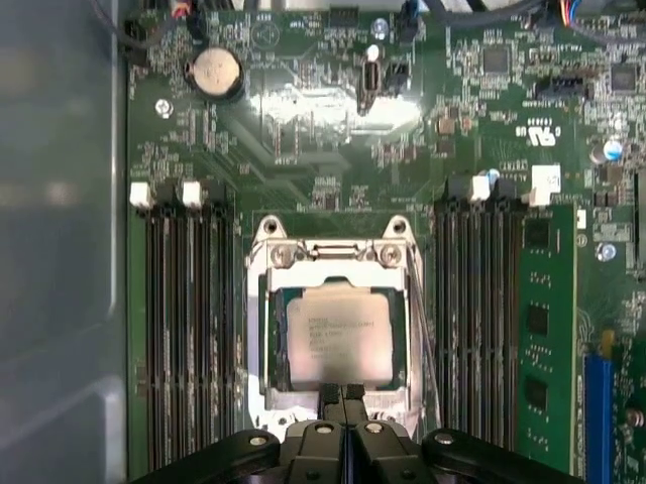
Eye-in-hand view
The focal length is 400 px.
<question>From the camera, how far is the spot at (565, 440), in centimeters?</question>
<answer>Around 14.4 cm.</answer>
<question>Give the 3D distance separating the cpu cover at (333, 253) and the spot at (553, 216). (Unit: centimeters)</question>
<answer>roughly 8.6 cm</answer>
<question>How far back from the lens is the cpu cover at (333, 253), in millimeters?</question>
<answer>I'd estimate 169 mm.</answer>
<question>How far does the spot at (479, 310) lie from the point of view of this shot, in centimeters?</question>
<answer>The camera is 17.3 cm from the spot at (479, 310).</answer>
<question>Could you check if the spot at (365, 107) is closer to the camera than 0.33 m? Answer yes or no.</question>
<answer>yes</answer>
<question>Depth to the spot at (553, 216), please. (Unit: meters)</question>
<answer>Estimated at 0.151 m.</answer>
